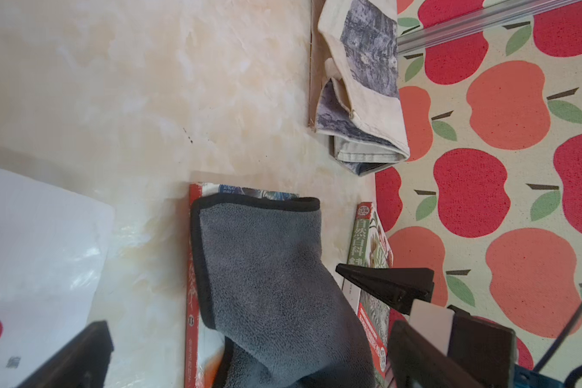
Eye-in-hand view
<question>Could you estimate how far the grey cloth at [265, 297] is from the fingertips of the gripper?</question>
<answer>roughly 13.0 cm</answer>
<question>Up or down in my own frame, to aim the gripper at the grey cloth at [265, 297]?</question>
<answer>down</answer>
